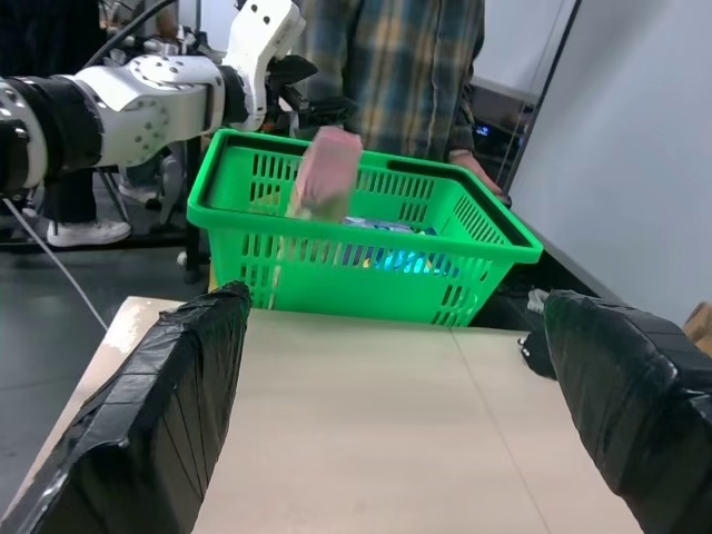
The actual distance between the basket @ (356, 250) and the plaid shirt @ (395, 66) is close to 17.7 inches.
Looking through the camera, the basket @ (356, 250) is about 20.0 inches away.
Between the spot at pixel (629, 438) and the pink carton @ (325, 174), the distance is 16.8 inches.
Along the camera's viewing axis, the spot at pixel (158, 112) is 12.3 inches out.
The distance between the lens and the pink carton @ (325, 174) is 18.5 inches.
